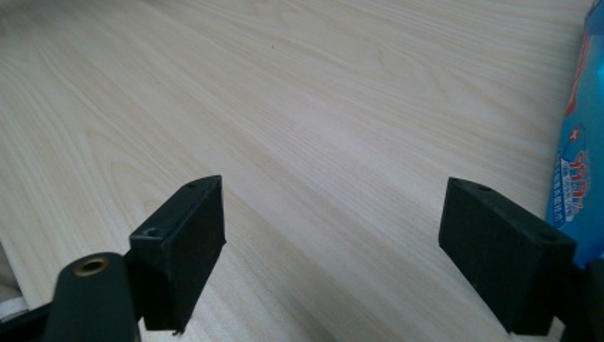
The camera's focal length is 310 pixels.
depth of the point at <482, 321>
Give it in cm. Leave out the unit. 12.0
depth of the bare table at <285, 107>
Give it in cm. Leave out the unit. 20.1
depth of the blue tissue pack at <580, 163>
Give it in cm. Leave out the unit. 12.2
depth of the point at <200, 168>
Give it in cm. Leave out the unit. 17.9
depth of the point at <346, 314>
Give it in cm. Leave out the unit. 12.7
